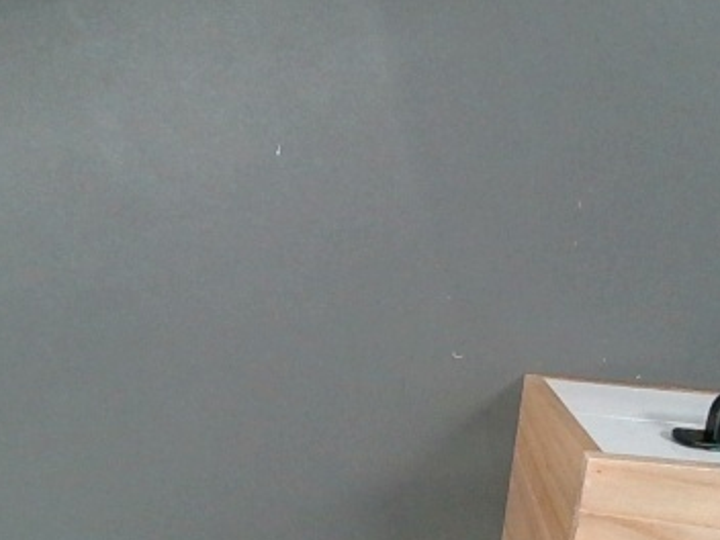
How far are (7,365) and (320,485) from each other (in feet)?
0.853

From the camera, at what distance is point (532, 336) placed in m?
0.603

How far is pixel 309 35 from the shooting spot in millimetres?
595

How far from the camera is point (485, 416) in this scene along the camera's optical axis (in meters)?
0.609

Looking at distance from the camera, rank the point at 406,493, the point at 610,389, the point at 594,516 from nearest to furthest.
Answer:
1. the point at 594,516
2. the point at 610,389
3. the point at 406,493

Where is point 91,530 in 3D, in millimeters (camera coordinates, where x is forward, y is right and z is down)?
(632, -217, 211)

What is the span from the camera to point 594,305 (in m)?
0.599

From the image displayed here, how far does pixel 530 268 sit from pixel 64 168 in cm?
35.5

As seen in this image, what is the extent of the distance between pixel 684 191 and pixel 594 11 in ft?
0.479

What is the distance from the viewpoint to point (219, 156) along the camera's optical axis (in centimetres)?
60.4

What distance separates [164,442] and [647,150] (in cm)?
43.2

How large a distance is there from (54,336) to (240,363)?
0.144 m

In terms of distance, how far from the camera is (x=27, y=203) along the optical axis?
614 millimetres

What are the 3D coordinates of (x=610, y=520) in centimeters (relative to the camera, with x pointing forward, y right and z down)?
(40.2, 13.3, 13.3)

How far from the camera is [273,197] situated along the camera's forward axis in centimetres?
60.5

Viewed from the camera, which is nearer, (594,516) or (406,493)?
(594,516)

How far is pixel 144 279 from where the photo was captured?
61.4cm

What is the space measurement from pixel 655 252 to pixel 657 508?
0.248 meters

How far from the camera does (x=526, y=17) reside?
1.925ft

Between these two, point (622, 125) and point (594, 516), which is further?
point (622, 125)

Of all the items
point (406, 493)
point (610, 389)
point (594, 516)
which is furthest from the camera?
point (406, 493)

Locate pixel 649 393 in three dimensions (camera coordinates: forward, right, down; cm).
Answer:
(57.3, 21.6, 9.2)

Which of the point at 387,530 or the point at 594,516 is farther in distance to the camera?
the point at 387,530
